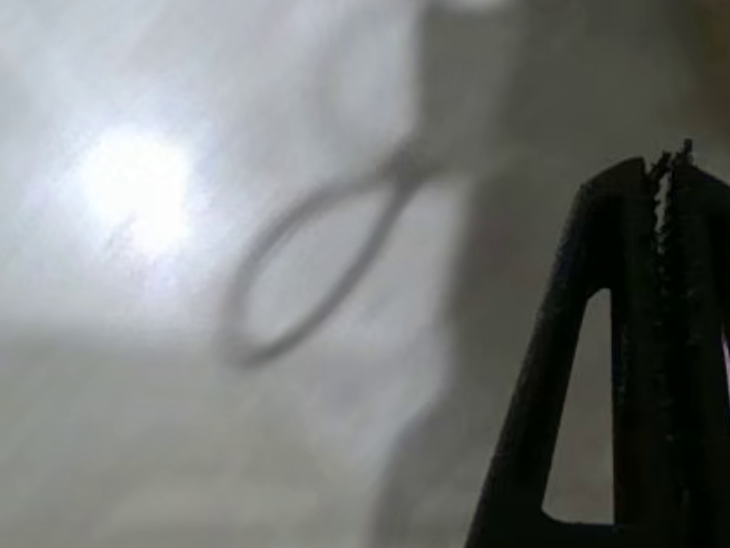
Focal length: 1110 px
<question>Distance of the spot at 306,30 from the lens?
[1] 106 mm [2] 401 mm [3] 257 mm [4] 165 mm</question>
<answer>[2]</answer>
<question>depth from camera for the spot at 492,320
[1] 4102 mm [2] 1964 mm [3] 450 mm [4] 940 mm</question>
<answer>[3]</answer>
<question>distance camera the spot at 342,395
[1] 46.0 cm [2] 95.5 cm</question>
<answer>[1]</answer>
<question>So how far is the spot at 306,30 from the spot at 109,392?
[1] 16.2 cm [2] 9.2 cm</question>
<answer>[1]</answer>
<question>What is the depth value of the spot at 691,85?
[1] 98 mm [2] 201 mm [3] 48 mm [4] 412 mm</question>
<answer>[4]</answer>
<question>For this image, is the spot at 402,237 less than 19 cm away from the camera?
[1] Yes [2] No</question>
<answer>[2]</answer>
